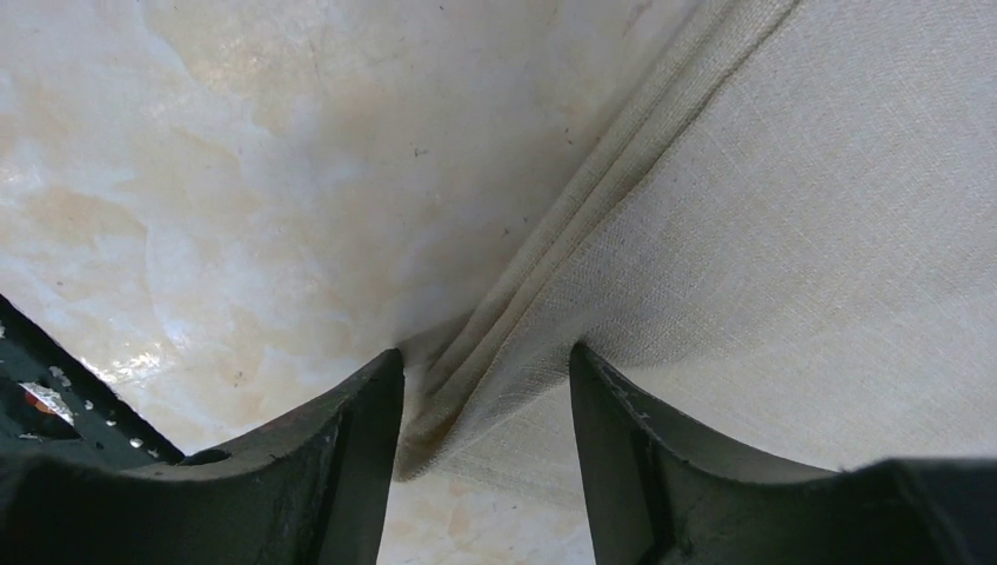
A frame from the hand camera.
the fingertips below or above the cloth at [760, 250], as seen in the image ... Below.
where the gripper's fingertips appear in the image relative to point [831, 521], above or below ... Above.
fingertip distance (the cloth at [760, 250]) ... 86 mm.
